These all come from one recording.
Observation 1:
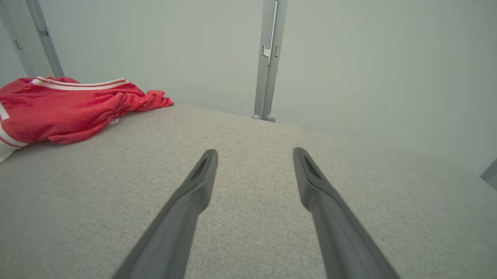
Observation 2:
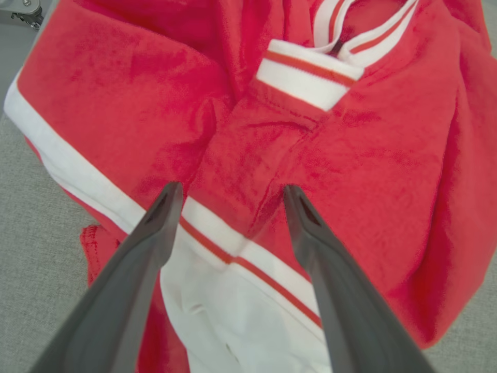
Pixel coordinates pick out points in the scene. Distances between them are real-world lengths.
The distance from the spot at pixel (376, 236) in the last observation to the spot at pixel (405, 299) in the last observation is 0.040 m.
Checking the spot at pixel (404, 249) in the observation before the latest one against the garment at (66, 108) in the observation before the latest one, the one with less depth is the spot at pixel (404, 249) in the observation before the latest one.
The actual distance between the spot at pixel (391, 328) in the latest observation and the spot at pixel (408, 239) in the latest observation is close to 0.083 m.
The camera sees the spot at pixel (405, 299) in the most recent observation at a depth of 0.136 m.
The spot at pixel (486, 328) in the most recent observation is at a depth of 0.184 m.
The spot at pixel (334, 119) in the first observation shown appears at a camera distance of 0.724 m.
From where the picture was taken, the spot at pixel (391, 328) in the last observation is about 0.058 m away.
